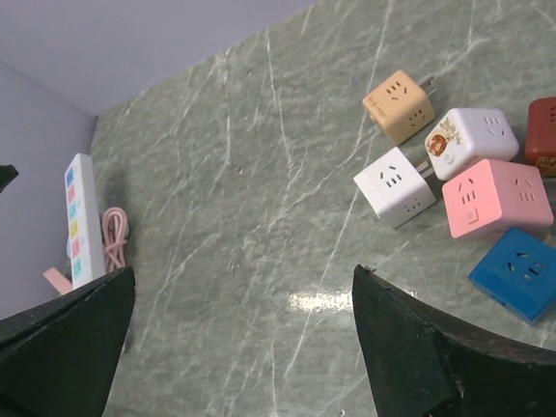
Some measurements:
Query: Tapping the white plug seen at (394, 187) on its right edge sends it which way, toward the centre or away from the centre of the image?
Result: toward the centre
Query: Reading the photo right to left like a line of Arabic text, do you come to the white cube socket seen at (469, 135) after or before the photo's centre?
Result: before
